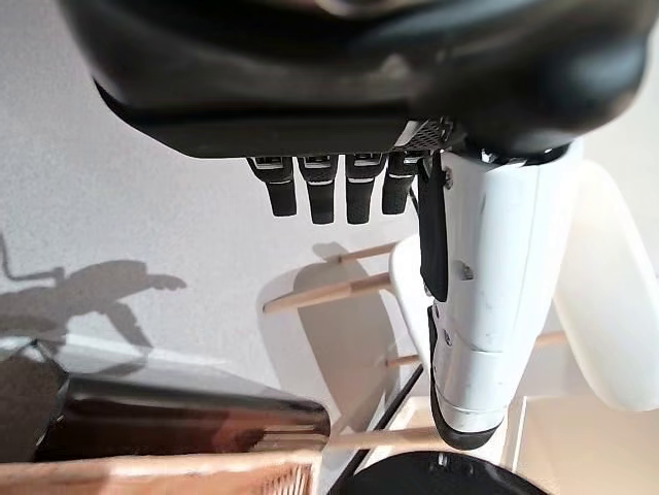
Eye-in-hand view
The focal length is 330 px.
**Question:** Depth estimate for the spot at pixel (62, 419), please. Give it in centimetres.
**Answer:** 21.0

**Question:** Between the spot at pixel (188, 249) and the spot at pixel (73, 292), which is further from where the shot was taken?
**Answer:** spot at pixel (188, 249)

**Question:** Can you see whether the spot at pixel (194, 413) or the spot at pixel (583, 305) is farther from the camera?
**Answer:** spot at pixel (583, 305)

